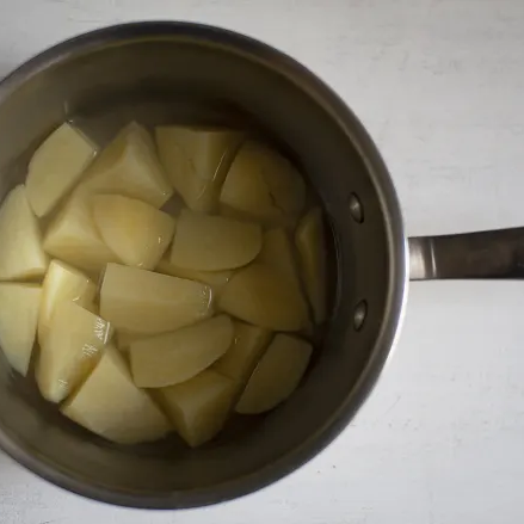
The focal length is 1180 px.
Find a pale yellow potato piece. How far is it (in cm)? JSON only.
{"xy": [314, 262], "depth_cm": 53.0}
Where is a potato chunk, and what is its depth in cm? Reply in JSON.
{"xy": [152, 300], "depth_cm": 51.8}
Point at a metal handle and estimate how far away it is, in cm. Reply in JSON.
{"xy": [494, 254], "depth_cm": 45.4}
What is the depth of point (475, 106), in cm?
53.7
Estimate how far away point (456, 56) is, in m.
0.538
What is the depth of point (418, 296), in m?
0.526
